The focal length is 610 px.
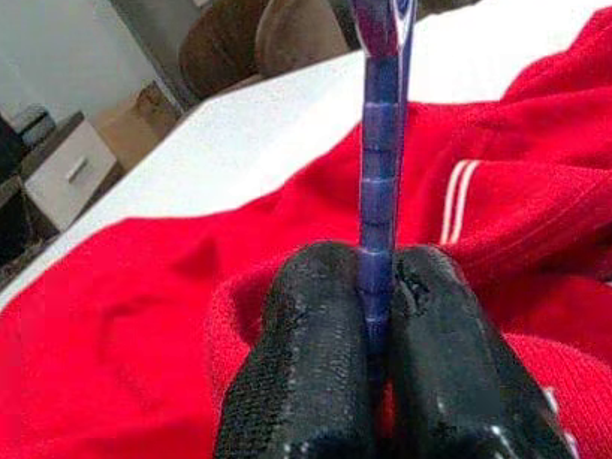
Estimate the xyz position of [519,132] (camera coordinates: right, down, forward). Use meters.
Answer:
(0.088, -0.040, 0.246)

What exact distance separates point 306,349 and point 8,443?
0.344 metres

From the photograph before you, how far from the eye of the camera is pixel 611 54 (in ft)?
0.838

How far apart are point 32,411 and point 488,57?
393 millimetres

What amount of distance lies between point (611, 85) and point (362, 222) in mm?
222

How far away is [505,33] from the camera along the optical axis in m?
0.473

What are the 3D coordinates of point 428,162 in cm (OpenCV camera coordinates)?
(5.3, -2.9, 25.9)

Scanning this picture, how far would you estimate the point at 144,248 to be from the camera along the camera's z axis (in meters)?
0.444

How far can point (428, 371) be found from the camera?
0.065m

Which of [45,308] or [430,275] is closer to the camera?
[430,275]

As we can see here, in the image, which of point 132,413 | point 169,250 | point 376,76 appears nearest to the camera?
point 376,76

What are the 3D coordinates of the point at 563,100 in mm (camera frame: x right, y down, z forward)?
(105, -52, 243)

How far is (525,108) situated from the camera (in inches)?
9.71

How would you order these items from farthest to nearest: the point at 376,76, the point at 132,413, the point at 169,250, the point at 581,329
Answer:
the point at 169,250 > the point at 132,413 > the point at 581,329 > the point at 376,76

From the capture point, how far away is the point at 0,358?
1.443 ft

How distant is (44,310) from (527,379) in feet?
1.393

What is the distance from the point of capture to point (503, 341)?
70mm

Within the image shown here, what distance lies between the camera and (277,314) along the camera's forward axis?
0.242 ft

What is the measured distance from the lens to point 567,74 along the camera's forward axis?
26.0 cm

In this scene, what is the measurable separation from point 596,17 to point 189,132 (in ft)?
1.820

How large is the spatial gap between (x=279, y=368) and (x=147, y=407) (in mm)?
248

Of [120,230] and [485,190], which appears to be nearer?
[485,190]

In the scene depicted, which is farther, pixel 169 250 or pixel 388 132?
pixel 169 250
